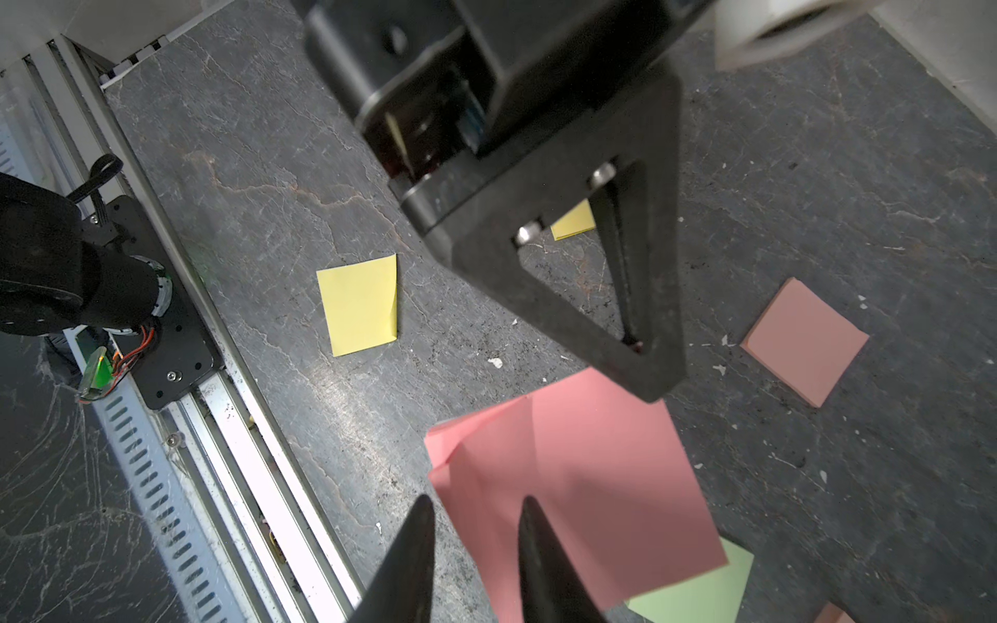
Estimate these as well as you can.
sideways move to the thin green page at pixel (701,600) ... right by 7 inches
the pink page at pixel (583,448) L/R ... right
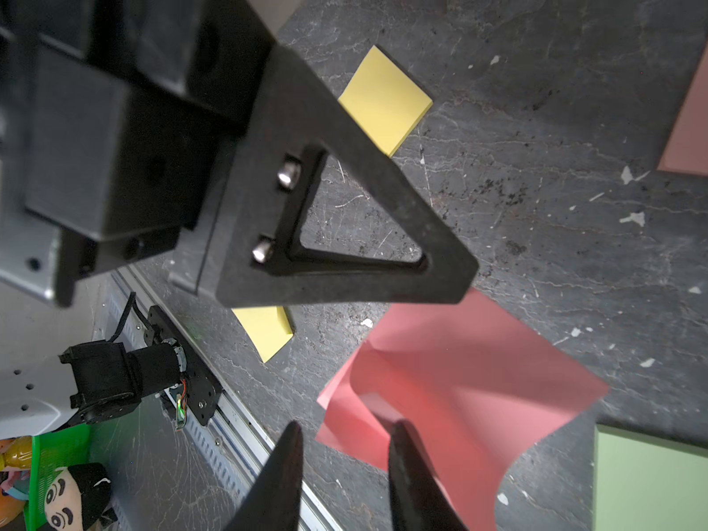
sideways move to the thin green page at pixel (666,485) ... right by 7 inches
the pink page at pixel (527,384) L/R ... right
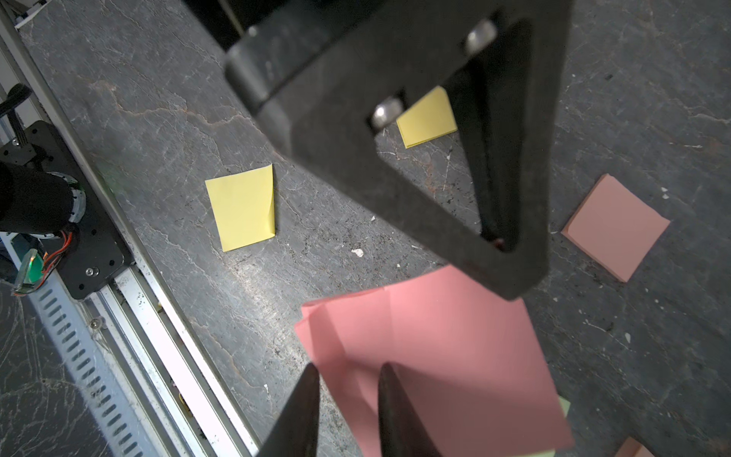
sideways move to the thin yellow page at pixel (242,194) ... left by 5 inches
the pink page at pixel (458,337) L/R ... right
